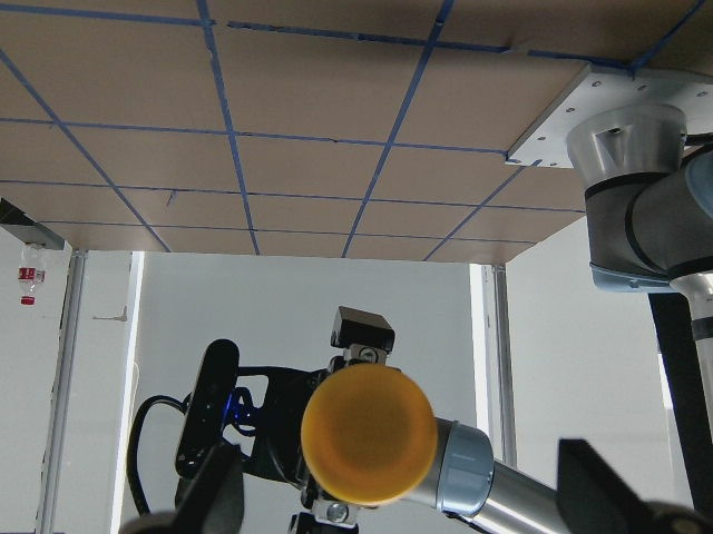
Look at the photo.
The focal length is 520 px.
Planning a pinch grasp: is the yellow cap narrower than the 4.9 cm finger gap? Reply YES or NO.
NO.
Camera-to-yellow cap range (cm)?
~24.5 cm.
